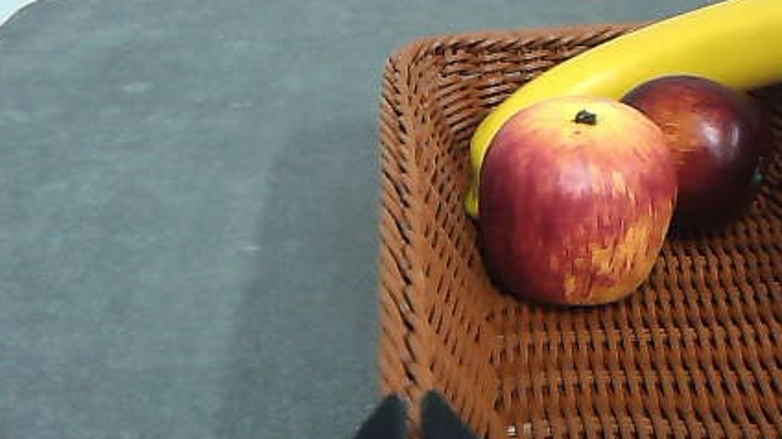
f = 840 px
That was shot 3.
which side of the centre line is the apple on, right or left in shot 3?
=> Right
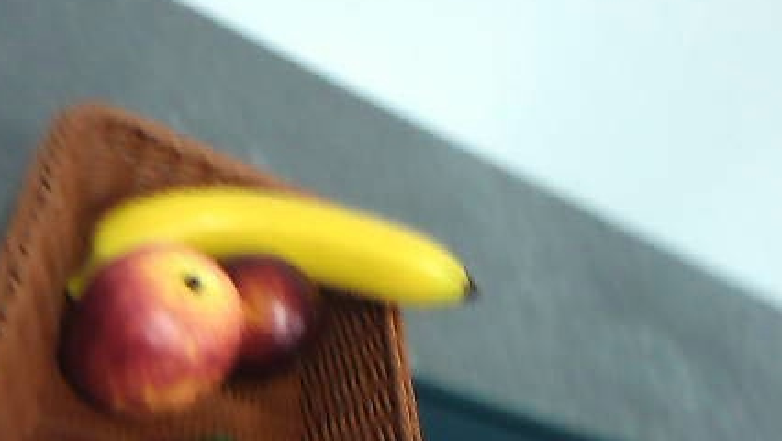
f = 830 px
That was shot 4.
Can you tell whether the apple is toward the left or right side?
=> Left
